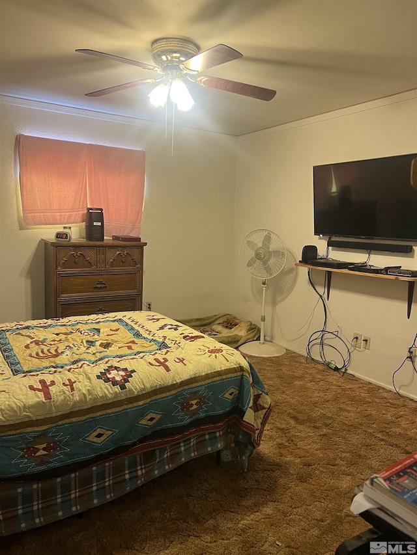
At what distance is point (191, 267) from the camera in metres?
4.89

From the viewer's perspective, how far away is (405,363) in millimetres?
3275

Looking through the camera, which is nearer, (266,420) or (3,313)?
(266,420)

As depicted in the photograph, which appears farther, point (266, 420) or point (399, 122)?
point (399, 122)

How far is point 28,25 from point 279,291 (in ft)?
10.6

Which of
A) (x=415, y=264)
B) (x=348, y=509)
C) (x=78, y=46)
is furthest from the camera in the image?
(x=415, y=264)

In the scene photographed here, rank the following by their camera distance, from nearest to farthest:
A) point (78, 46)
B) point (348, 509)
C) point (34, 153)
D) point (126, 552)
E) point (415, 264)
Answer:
point (126, 552)
point (348, 509)
point (78, 46)
point (415, 264)
point (34, 153)

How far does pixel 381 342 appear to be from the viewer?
345 cm

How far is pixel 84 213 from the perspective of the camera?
4117mm

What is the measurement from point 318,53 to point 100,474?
2.58 m

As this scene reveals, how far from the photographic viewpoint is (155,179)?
14.8 ft

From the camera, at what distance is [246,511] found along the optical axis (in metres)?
1.93

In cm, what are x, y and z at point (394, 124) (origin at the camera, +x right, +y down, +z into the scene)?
(148, -121, 325)

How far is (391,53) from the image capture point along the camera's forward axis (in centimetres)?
244

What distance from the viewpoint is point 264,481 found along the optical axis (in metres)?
2.15

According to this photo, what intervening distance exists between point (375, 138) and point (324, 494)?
2.74 m

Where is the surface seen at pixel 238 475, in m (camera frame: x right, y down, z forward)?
(0.16, 1.06, 2.19)

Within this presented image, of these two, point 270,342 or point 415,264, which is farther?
point 270,342

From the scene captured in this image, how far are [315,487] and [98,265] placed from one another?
2529 mm

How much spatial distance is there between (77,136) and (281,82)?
2.09 metres

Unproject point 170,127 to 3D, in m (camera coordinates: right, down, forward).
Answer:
(-0.42, -1.66, 4.54)

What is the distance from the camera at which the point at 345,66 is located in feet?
8.70

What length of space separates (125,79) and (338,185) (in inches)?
77.7
